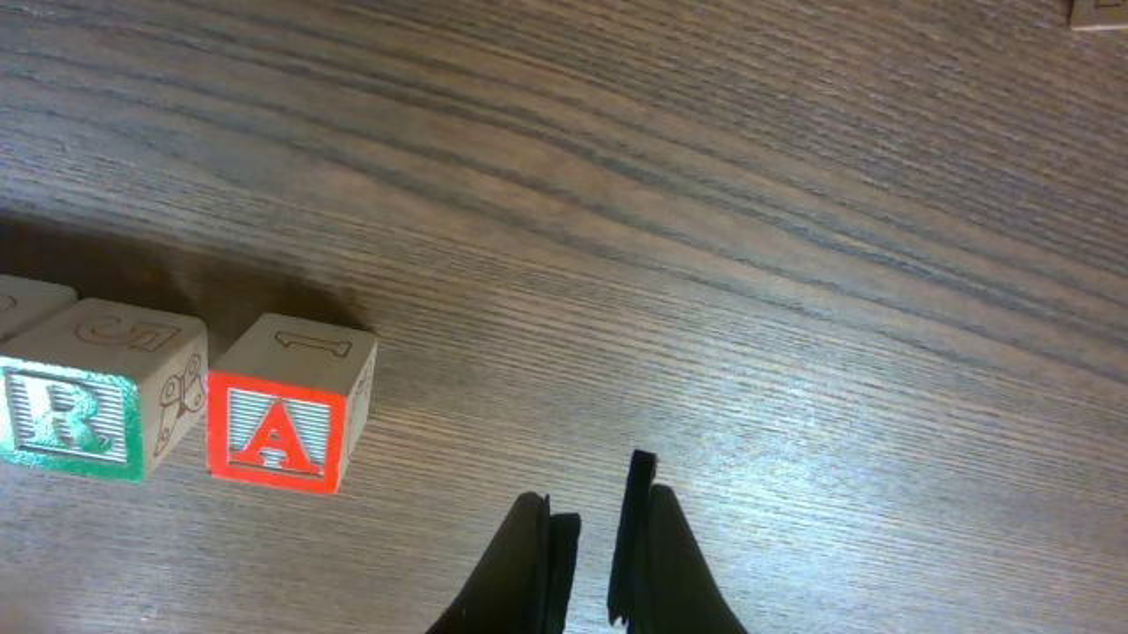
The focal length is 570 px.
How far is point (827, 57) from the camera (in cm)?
13.0
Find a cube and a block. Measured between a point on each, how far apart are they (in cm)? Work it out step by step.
Cube: at (32, 300), depth ~ 13.4 cm
Block: at (103, 370), depth ~ 12.2 cm
Offset in the image plane ~ 3.1 cm
Depth offset = 13.4 - 12.2 = 1.2 cm
Straight-line distance = sqrt(offset in the image plane**2 + depth offset**2) = sqrt(3.1**2 + 1.2**2) = 3.3 cm
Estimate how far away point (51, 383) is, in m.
0.121
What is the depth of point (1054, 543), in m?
0.204
